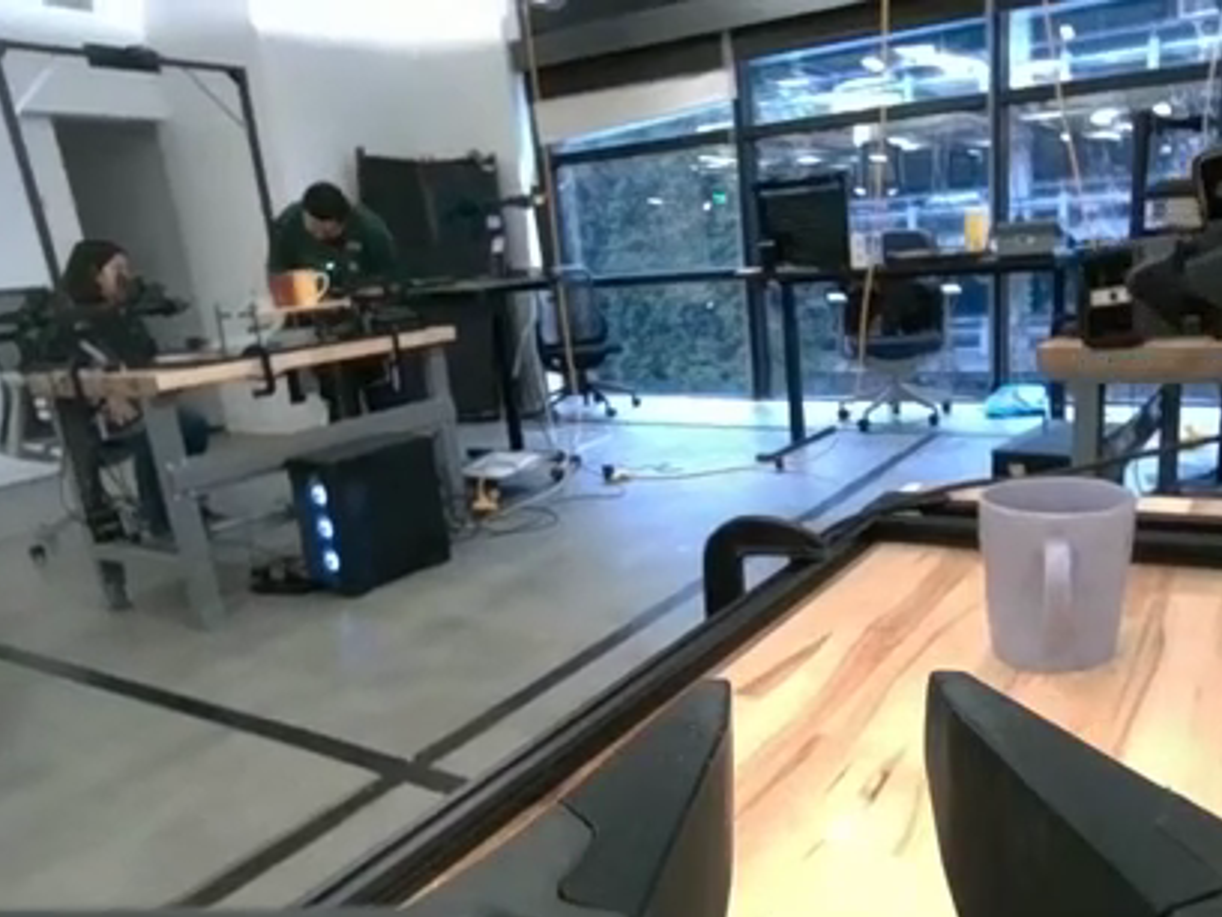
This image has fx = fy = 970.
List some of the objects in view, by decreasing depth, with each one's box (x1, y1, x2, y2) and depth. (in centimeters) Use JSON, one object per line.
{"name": "black office chair", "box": [536, 270, 641, 417], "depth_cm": 560.2}
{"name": "black standing desk", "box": [404, 270, 557, 453], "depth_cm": 488.0}
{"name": "black office chair", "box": [839, 231, 955, 432], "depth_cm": 451.6}
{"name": "black monitor", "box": [755, 174, 851, 273], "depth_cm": 428.9}
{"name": "black computer tower", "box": [288, 438, 449, 596], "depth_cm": 343.0}
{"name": "orange mug", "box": [270, 270, 329, 309], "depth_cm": 337.2}
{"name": "wooden workbench", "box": [21, 327, 455, 399], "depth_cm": 281.2}
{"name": "light purple mug", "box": [979, 476, 1135, 671], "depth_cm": 54.7}

